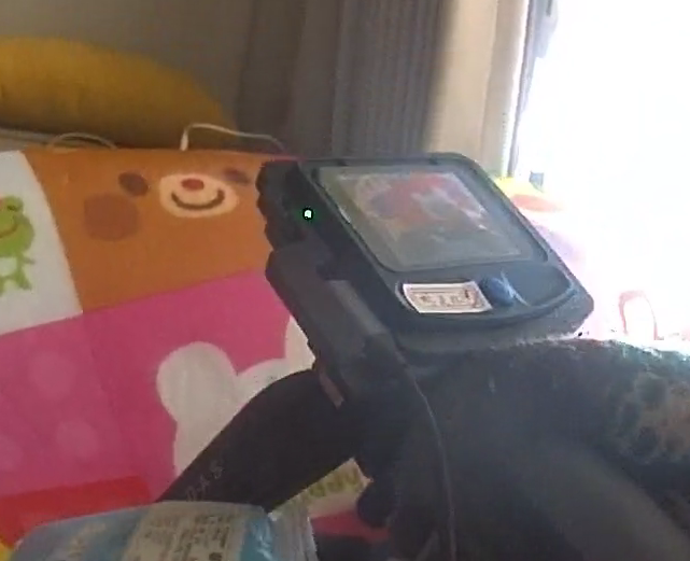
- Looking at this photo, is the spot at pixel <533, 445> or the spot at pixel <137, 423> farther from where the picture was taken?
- the spot at pixel <137, 423>
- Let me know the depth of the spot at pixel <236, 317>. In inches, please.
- 18.8 inches
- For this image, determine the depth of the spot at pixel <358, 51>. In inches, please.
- 38.4 inches
